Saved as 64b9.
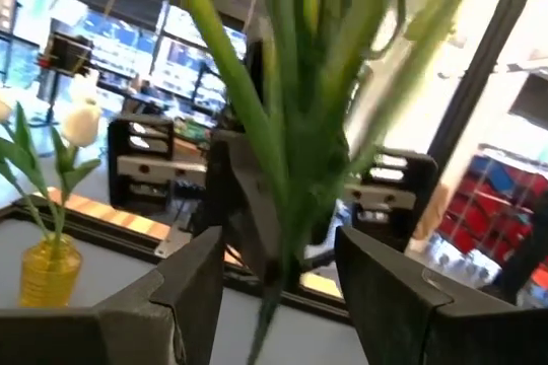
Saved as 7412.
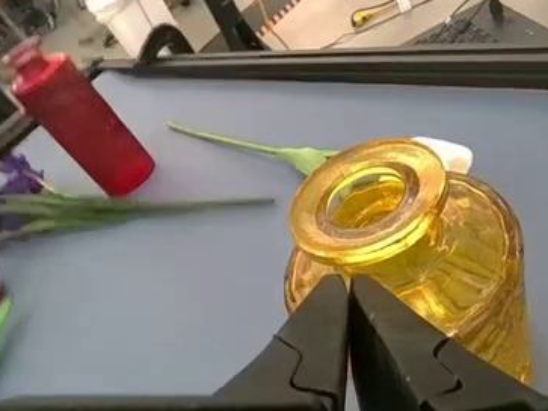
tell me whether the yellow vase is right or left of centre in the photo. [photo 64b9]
left

